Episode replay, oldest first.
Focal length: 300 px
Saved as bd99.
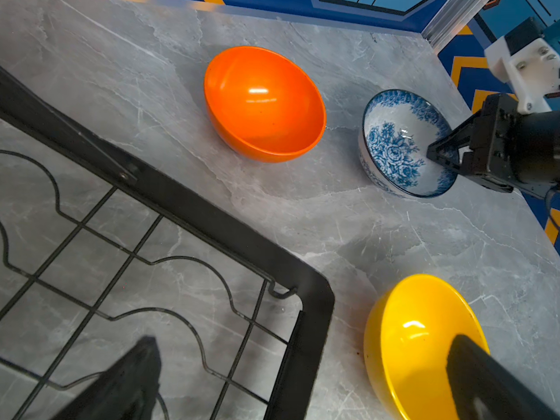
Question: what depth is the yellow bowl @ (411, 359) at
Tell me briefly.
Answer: About 0.262 m.

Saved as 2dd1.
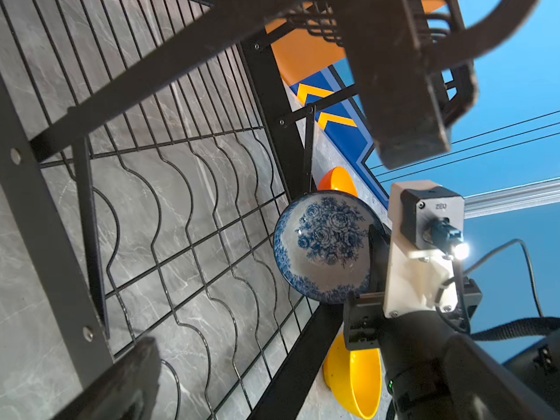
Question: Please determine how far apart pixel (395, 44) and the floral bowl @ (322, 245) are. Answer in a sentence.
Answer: It's about 0.291 m.

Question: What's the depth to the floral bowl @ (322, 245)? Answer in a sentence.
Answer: The camera is 0.353 m from the floral bowl @ (322, 245).

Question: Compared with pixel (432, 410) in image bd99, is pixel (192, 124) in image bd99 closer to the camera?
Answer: No.

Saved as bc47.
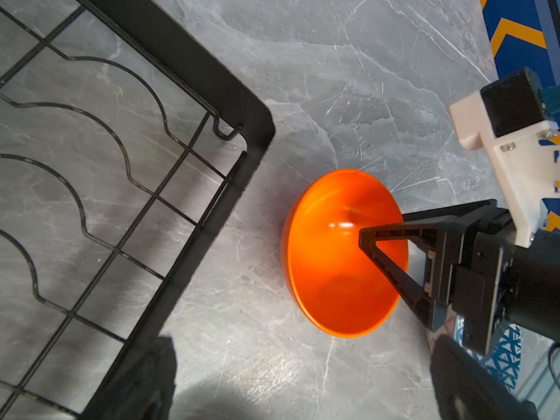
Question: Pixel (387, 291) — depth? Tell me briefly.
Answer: Roughly 0.230 m from the viewpoint.

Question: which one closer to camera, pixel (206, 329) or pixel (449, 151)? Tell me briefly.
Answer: Pixel (206, 329), I think.

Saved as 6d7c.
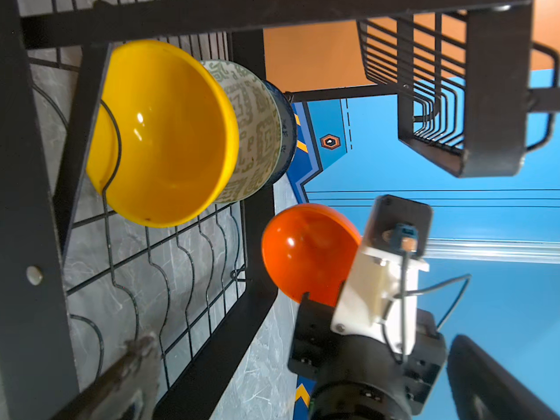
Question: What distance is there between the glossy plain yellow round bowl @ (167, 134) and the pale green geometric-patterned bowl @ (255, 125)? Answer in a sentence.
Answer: I get 0.073 m.

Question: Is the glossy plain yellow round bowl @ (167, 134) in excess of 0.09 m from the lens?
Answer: Yes.

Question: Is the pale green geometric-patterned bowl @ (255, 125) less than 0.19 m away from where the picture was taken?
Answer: No.

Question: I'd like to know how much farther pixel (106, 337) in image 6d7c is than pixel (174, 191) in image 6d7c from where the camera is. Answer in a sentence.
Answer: It's 0.037 m deeper.

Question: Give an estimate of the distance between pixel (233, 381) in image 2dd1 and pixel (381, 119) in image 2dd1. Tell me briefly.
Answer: 0.312 m or so.

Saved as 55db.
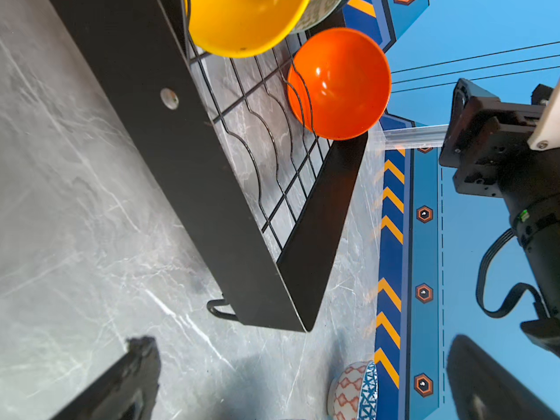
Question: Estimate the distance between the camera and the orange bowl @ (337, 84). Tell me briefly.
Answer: Close to 0.322 m.

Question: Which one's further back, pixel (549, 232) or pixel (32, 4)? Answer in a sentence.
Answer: That's pixel (549, 232).

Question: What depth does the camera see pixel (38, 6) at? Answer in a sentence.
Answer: Its depth is about 0.143 m.

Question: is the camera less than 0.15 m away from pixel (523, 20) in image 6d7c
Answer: Yes.

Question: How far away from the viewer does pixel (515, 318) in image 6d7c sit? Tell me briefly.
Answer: Somewhere near 0.785 m.

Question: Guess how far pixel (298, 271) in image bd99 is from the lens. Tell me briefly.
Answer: Looks like 0.212 m.

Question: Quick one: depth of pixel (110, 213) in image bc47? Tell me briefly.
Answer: Approximately 0.202 m.

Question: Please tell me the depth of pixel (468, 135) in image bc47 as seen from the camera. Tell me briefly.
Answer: Roughly 0.166 m.

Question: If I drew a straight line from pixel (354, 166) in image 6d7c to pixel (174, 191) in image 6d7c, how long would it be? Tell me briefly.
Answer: Looks like 0.546 m.

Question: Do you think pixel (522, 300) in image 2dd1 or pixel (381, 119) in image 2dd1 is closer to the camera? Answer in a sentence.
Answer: Pixel (381, 119) in image 2dd1 is closer to the camera.

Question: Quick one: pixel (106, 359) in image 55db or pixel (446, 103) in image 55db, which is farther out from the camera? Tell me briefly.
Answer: Pixel (446, 103) in image 55db.

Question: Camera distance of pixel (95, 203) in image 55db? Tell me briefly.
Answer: Maybe 0.171 m.

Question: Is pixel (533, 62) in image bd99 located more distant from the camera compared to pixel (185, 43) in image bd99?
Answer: No.

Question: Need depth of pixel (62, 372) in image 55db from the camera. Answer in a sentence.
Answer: It's roughly 0.164 m from the lens.

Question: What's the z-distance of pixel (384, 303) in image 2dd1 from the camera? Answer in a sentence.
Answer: It's roughly 0.216 m from the lens.

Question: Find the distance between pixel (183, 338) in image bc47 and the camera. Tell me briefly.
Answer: Around 0.219 m.

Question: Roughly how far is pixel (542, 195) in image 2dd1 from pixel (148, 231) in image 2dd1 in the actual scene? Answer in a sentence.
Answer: It's about 0.925 m.

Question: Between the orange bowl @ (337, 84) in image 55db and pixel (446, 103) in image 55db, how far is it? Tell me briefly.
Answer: approx 0.536 m

